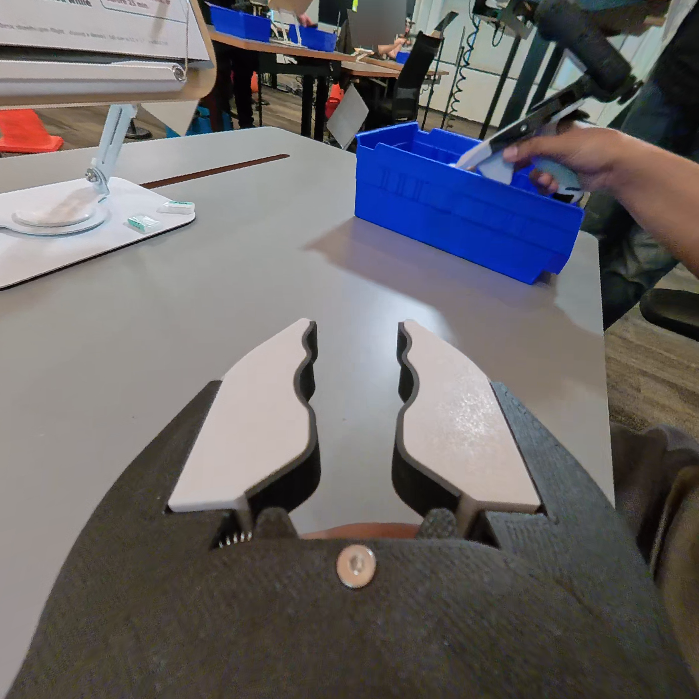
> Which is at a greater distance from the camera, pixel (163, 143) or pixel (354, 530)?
That would be pixel (163, 143).
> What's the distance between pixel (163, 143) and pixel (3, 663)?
Roughly 68.2 centimetres in a straight line.
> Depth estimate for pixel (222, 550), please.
5.3 centimetres, roughly.
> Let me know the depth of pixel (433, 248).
It's about 44.0 centimetres away.
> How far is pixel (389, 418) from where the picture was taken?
23.2 centimetres or so.
